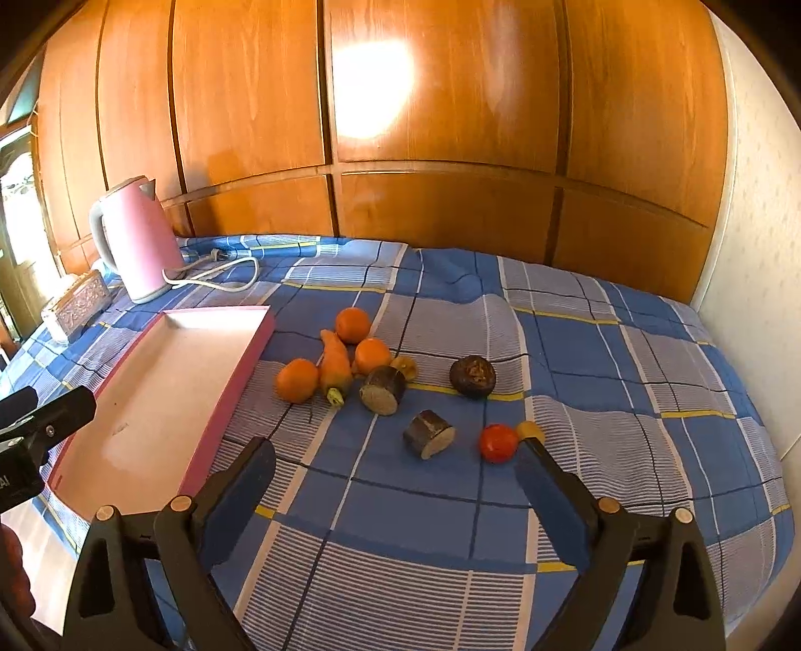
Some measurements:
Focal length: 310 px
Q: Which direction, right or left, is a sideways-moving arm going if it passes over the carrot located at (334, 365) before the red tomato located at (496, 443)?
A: Right
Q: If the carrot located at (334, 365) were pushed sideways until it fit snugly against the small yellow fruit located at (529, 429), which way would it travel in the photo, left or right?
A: Right
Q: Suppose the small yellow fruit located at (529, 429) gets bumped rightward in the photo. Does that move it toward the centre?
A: No
